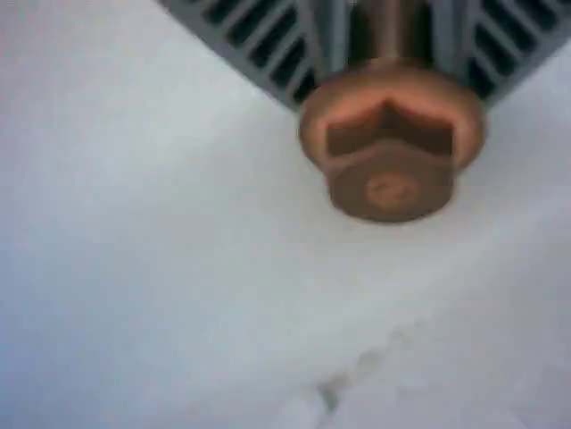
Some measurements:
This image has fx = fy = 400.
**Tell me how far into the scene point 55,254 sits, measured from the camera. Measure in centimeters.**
13.3 cm

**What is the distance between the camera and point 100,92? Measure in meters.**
0.105 m

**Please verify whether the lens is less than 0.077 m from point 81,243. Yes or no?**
No

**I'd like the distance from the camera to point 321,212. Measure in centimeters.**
12.0 cm

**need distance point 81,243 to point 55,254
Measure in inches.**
0.4 in

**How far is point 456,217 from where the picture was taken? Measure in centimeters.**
11.8 cm

